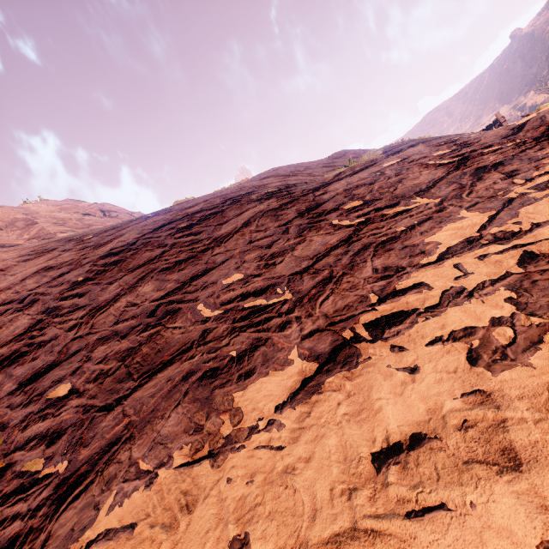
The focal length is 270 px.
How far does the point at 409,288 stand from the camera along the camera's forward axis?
9.27ft

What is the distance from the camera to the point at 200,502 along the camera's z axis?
1.79 metres

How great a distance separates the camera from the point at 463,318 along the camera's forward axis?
6.98ft

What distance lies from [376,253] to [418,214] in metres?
1.22

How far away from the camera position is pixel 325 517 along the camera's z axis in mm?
1378

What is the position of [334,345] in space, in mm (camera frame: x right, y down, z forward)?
(573, 671, 2602)

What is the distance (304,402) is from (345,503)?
819 millimetres

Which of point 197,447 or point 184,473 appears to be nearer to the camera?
point 184,473

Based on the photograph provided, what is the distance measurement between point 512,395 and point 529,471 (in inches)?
16.6

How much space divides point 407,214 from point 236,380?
376 cm

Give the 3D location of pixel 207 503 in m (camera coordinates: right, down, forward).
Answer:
(-0.42, 1.45, 1.73)

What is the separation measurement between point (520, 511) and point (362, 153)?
56.4 feet

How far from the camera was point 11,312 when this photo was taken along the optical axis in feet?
22.3

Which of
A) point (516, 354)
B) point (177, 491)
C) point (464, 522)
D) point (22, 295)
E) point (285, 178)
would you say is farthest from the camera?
point (285, 178)

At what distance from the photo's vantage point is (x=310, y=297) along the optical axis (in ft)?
11.5

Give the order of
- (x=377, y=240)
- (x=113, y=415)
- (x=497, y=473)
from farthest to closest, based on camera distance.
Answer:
(x=377, y=240) > (x=113, y=415) > (x=497, y=473)

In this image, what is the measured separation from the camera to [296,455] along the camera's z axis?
1779 mm

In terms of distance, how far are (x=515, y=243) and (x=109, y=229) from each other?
11886 mm

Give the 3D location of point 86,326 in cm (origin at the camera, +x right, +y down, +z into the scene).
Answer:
(-364, 100, 531)

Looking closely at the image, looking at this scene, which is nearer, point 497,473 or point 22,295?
point 497,473

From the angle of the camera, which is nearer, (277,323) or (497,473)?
(497,473)

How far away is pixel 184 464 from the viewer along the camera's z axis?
2.14 metres

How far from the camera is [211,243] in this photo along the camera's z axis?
6559mm
